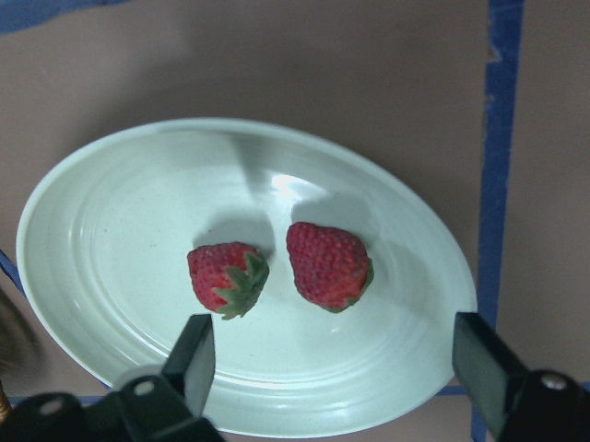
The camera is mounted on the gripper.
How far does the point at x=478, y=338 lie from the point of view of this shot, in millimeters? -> It's about 122 mm away.
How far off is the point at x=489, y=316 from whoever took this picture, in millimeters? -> Its depth is about 209 mm.
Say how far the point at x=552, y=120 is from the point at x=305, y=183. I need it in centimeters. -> Estimated: 8.7 cm.
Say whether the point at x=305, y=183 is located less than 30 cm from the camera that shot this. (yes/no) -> yes
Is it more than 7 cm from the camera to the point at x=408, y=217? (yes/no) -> yes
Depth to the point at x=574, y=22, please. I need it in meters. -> 0.127 m from the camera.
